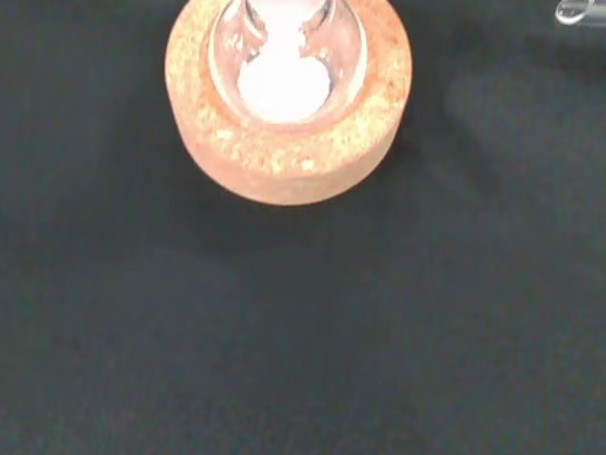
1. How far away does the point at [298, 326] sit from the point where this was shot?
287 millimeters from the camera.
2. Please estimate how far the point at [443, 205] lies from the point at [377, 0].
It's about 72 millimeters.
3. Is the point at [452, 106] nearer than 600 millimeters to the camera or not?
yep
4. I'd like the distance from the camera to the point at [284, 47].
Approximately 263 millimeters.
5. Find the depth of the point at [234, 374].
It's 281 millimeters away.
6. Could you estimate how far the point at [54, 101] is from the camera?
Depth: 306 millimeters.
